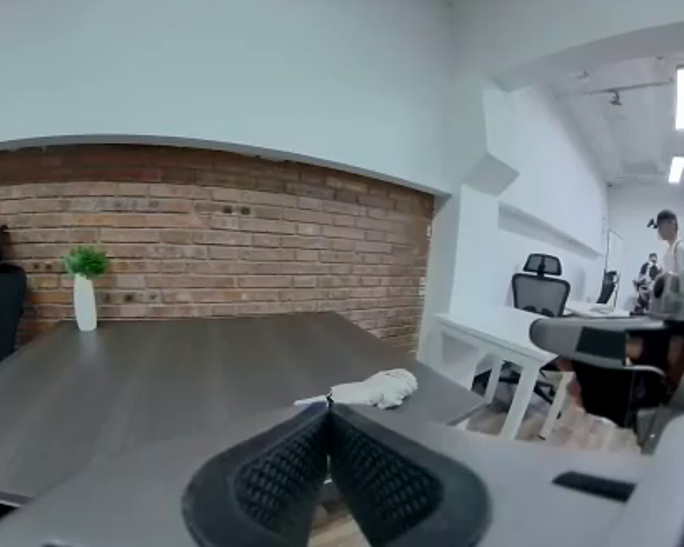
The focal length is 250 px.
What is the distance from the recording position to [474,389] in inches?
77.09

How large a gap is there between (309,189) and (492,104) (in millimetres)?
1196

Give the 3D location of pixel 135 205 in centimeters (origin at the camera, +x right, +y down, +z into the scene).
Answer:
(-78.6, -26.7, 77.5)

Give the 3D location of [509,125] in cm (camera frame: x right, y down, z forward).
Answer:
(104.8, -91.3, 129.0)

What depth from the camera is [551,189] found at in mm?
2191

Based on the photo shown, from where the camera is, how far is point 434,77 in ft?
4.10

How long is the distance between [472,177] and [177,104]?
4.845 feet

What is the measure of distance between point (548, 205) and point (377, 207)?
83.06 inches

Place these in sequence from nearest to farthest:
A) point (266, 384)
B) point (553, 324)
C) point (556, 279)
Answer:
point (553, 324), point (266, 384), point (556, 279)

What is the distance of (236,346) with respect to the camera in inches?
28.94

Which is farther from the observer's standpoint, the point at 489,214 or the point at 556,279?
the point at 556,279

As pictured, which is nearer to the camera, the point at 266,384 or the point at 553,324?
the point at 553,324

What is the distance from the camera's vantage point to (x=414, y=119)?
3.954ft

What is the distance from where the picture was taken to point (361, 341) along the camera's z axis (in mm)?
893

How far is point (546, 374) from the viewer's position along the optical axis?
1.89 metres

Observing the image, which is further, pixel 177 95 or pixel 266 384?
pixel 177 95

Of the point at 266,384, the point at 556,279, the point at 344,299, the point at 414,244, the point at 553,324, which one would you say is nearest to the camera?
the point at 553,324

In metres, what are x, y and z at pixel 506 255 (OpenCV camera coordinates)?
(1.502, -0.164, 2.096)

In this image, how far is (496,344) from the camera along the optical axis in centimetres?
98.2

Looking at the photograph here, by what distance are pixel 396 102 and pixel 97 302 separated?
1635 millimetres

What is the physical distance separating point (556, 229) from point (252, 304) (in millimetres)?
3185

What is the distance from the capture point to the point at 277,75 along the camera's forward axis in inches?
33.26

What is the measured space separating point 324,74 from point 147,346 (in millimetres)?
1261
